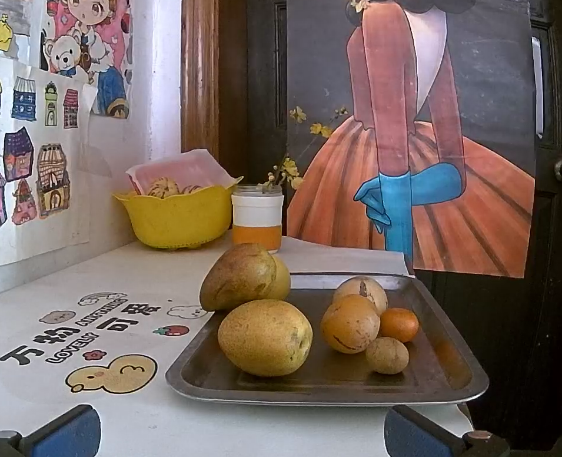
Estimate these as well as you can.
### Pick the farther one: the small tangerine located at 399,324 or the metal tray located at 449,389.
the small tangerine

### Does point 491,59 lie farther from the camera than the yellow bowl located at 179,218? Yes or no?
yes

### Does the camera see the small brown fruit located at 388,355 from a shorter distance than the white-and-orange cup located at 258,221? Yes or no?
yes

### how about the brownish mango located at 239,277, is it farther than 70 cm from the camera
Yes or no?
no

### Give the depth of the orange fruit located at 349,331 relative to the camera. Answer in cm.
30.7 cm

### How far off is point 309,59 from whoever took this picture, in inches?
38.7 in

